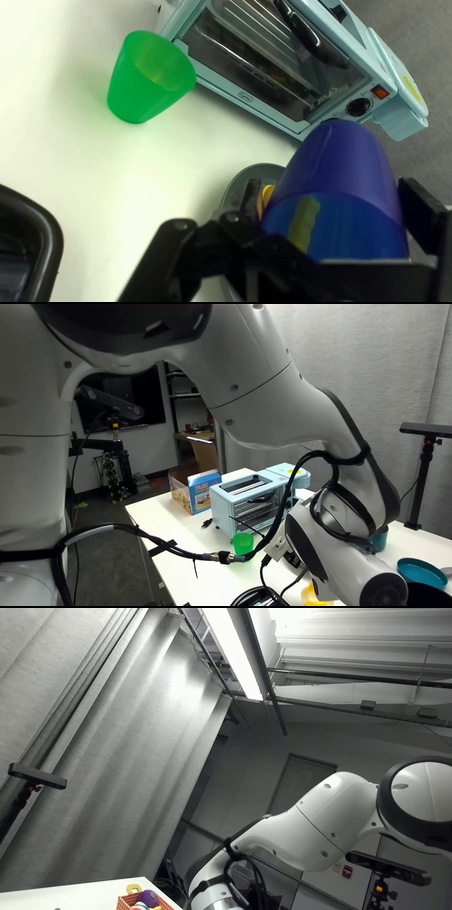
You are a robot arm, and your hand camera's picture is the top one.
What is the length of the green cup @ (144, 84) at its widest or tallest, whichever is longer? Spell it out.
Ninety-nine millimetres.
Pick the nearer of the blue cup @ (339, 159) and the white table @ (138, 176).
The blue cup.
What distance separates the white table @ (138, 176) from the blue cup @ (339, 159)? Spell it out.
Two hundred thirty-nine millimetres.
